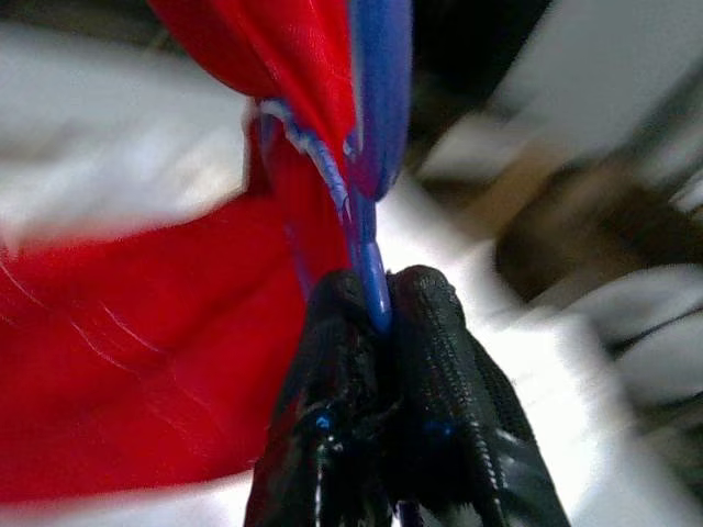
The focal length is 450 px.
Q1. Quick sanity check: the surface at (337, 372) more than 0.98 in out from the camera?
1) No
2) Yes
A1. 2

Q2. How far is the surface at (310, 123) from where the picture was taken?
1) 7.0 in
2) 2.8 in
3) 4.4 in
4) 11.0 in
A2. 3

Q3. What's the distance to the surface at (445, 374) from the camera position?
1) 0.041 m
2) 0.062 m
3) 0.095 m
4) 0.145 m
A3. 2

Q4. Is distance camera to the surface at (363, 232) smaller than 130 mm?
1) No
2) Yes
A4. 2

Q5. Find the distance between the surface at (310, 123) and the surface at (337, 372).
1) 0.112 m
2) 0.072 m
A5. 2

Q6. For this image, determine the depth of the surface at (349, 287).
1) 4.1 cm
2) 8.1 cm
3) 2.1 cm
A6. 2

